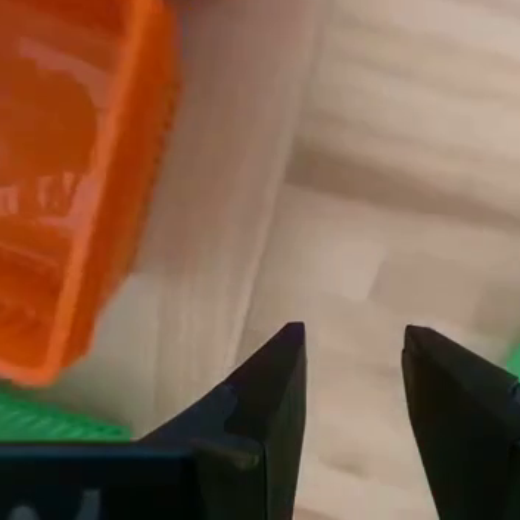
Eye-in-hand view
Question: Q: how far are the fingertips from the orange basket located at 5,293? Roughly is fine.
Answer: About 143 millimeters.

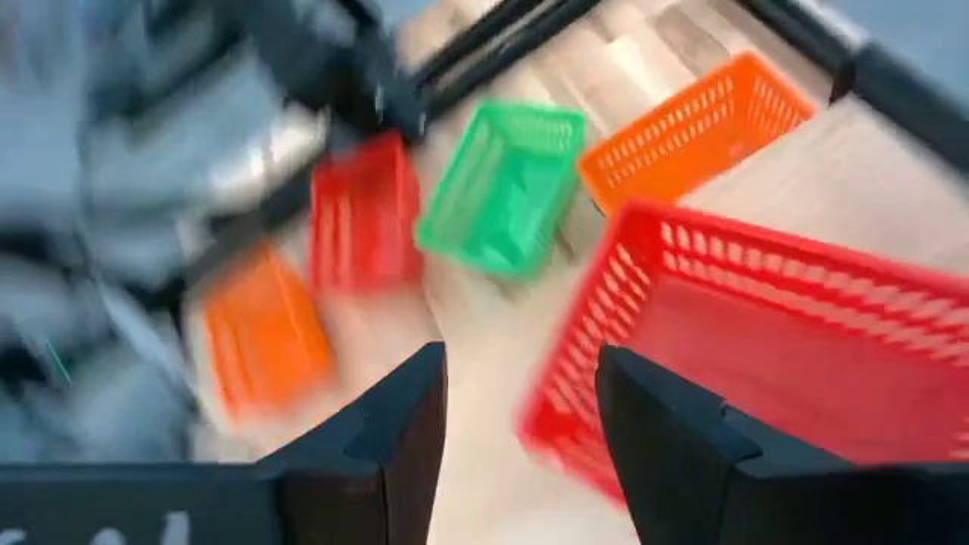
Question: Q: how far are the fingertips from the red basket located at 365,256? Roughly is fine.
Answer: About 447 millimeters.

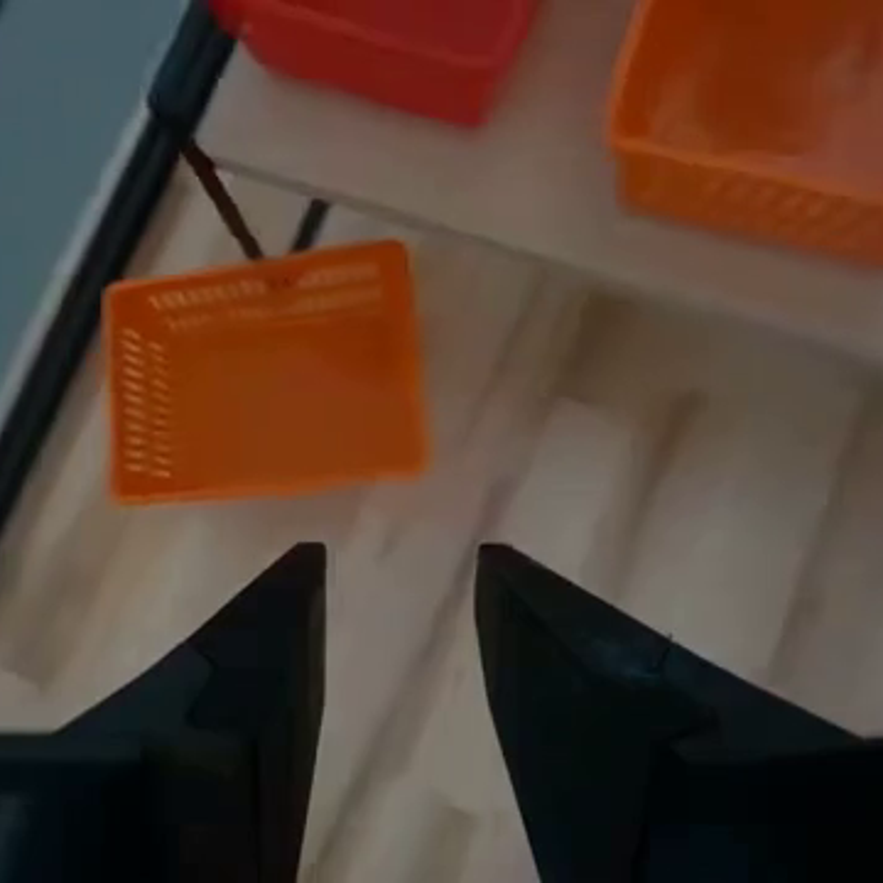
Question: Q: how far are the fingertips from the orange basket located at 857,131? Roughly is fine.
Answer: About 247 millimeters.

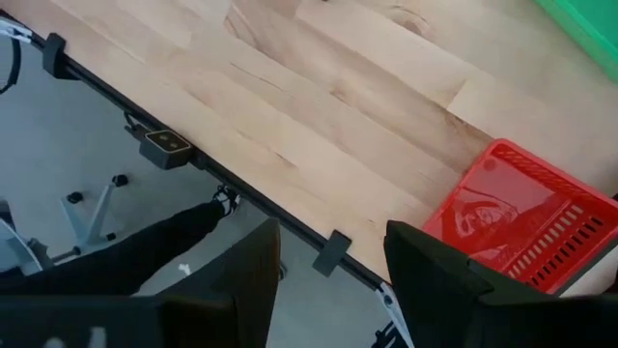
Question: Q: how far are the fingertips from the green basket located at 577,17? Roughly is fine.
Answer: About 250 millimeters.

